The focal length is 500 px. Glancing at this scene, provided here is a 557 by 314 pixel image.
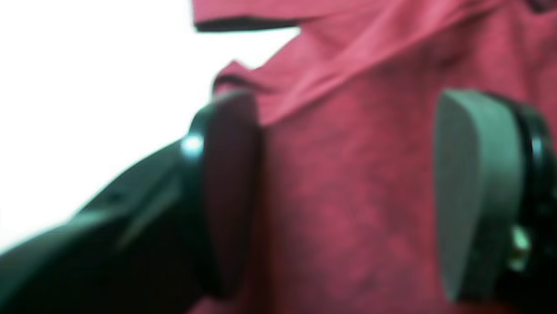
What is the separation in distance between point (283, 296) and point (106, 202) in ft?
0.208

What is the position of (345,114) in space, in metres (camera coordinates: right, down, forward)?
(0.020, -0.013, 0.146)

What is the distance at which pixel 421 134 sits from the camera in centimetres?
14.7

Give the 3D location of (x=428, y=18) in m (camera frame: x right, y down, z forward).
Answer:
(0.051, -0.047, 0.161)

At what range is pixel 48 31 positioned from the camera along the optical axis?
192 mm

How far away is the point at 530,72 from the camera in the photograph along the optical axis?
0.498 ft

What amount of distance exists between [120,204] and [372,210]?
2.83 inches

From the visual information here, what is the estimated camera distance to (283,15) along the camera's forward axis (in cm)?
17.9

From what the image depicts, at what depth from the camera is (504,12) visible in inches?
6.32

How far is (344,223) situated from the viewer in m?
0.135

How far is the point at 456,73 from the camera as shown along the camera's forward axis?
6.13 inches

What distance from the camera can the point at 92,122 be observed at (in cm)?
17.5

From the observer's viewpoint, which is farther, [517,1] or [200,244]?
[517,1]

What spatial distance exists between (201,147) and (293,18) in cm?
10.2

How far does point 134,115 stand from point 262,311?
8.0cm

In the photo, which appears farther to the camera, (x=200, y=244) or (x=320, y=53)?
(x=320, y=53)

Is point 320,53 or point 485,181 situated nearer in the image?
point 485,181

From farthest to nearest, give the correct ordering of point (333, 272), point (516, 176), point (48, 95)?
1. point (48, 95)
2. point (333, 272)
3. point (516, 176)

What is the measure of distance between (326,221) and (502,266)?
59 mm

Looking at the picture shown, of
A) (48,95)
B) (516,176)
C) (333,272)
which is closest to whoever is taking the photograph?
(516,176)

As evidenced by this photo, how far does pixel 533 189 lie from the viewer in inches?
3.07

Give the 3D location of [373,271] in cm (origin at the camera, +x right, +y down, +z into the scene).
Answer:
(2.5, 3.1, 13.0)
